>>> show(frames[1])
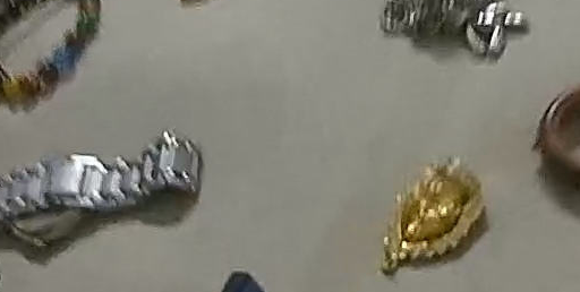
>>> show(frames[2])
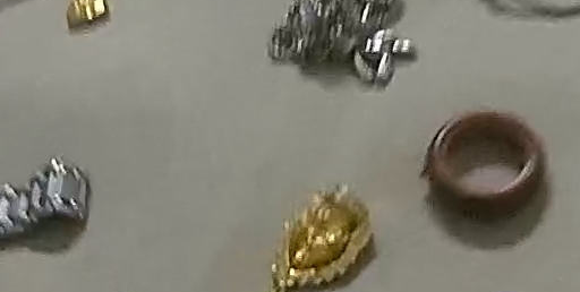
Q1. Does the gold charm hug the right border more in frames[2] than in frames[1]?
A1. no

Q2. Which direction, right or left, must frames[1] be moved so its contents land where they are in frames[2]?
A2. left

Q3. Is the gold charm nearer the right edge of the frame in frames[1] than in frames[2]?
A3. yes

